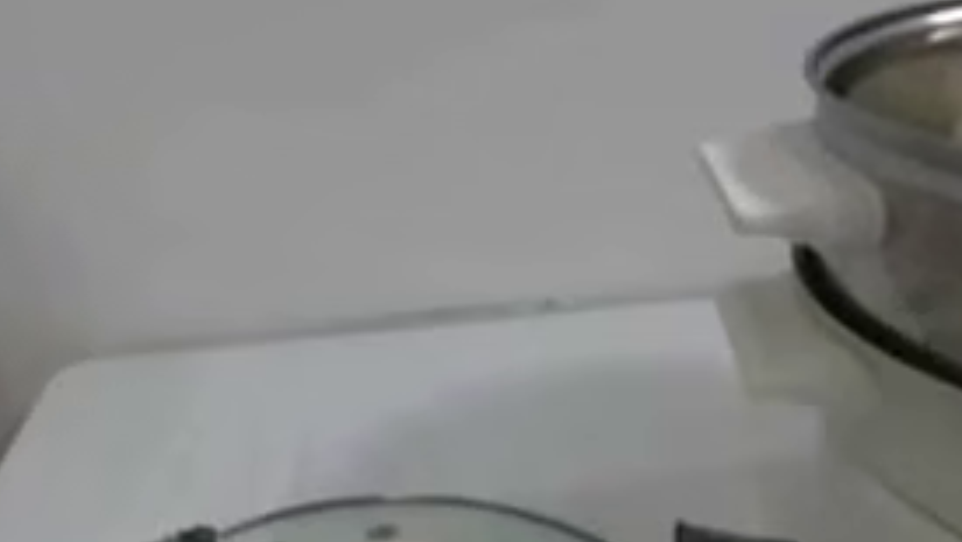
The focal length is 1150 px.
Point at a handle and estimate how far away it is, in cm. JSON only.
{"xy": [792, 197], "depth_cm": 36.5}
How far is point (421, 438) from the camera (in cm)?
63.6
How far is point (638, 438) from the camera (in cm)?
61.3
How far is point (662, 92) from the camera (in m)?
0.718
